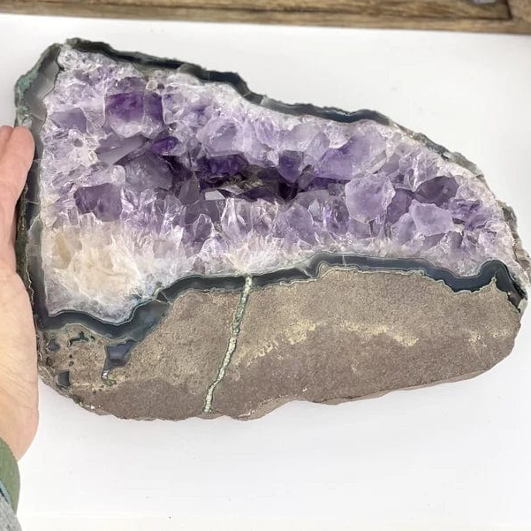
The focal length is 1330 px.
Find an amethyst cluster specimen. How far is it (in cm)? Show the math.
Position in the image: (246, 245)
Edge pixels: (27, 195), (522, 305)
Apparent size = √((522 - 27)² + (305 - 195)²) = 507 px
Actual size ≈ 23.4 cm
Depth = focal length · actual size / apparent size = 1330 · 23.4 / 507 = 61.4 cm
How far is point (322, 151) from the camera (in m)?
0.628
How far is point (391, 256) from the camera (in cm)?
61.2
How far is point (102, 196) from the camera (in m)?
0.611
